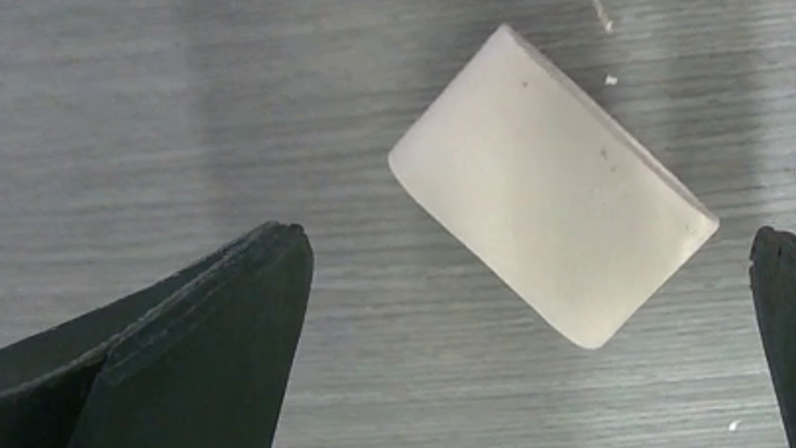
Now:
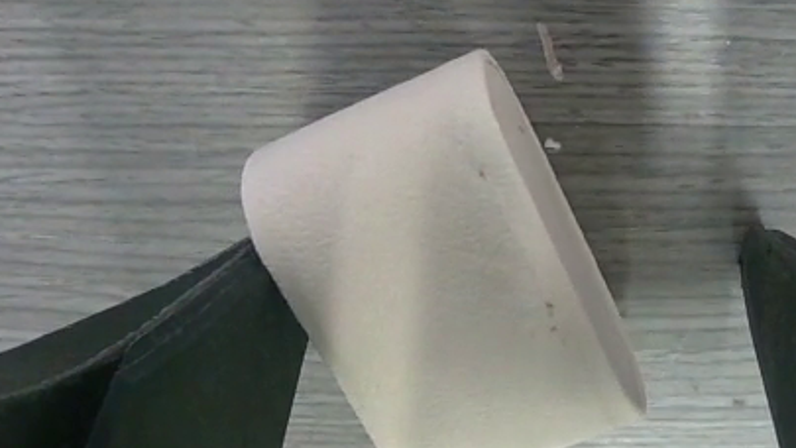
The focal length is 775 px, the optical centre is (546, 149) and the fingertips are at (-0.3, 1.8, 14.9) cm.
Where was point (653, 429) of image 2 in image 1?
[716, 309]
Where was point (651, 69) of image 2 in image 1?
[673, 17]
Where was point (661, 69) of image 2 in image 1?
[680, 16]
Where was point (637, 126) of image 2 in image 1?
[670, 60]
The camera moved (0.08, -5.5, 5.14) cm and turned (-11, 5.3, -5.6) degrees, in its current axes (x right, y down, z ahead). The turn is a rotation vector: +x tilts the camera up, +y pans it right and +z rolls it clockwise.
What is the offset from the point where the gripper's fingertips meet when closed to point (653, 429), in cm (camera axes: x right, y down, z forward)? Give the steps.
Match in image 1: (716, 309)
Lens distortion: small
Corrected for the turn = (716, 309) rotated by (11, -5.3, 5.6) degrees = (631, 169)
Shift in y = 169 - 429 = -260 px
Pixels from centre = 169 - 149 = 20 px
Depth = (focal length * move down - pixels from centre * move ahead) / shift = (775 * (-5.5) - 20 * 5.14) / (-260) = (-4262.5 - 102.8) / (-260) = -4365.3 / (-260) = 16.8 cm
Right of the camera = (x - centre x) * depth / focal length = (653 - 546) * 16.8 / 775 = 2.3 cm
Down from the camera = (y - centre y) * depth / focal length = (429 - 149) * 16.8 / 775 = 6.1 cm
From the fingertips = (right, down, depth) - fingertips = (2.3, 6.1, 16.8) - (-0.3, 1.8, 14.9) = (2.6, 4.3, 1.9) cm
Between the fingers? no
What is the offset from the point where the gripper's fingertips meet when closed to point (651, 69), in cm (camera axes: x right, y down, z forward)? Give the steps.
Match in image 1: (673, 17)
Lens distortion: small
Corrected for the turn = (673, 17) rotated by (11, -5.3, 5.6) degrees = (625, -130)
Shift in y = -130 - 69 = -199 px
Pixels from centre = -130 - 149 = -279 px
Depth = (focal length * move down - pixels from centre * move ahead) / shift = (775 * (-5.5) - (-279) * 5.14) / (-199) = (-4262.5 - (-1434.06)) / (-199) = -2828.44 / (-199) = 14.2 cm
Right of the camera = (x - centre x) * depth / focal length = (651 - 546) * 14.2 / 775 = 1.9 cm
Down from the camera = (y - centre y) * depth / focal length = (69 - 149) * 14.2 / 775 = -1.5 cm
From the fingertips = (right, down, depth) - fingertips = (1.9, -1.5, 14.2) - (-0.3, 1.8, 14.9) = (2.2, -3.3, -0.7) cm
Between the fingers? no
